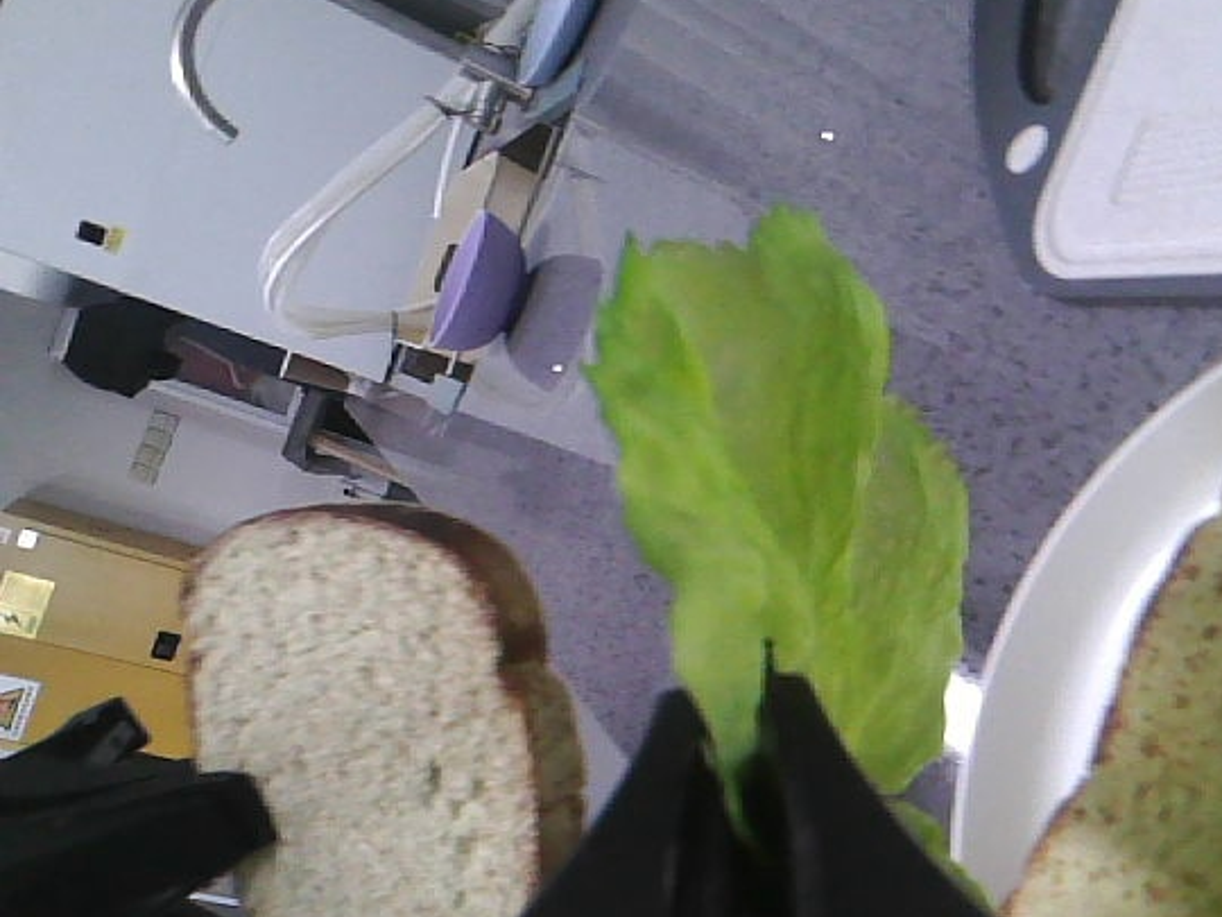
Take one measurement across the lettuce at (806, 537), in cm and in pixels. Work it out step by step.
True span ≈ 7.1 cm
Opposite edges: (711, 248), (889, 790)
Apparent span = √((889 - 711)² + (790 - 248)²) = 570 px
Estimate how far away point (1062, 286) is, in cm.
30.9
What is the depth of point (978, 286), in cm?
35.7
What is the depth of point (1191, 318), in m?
0.270
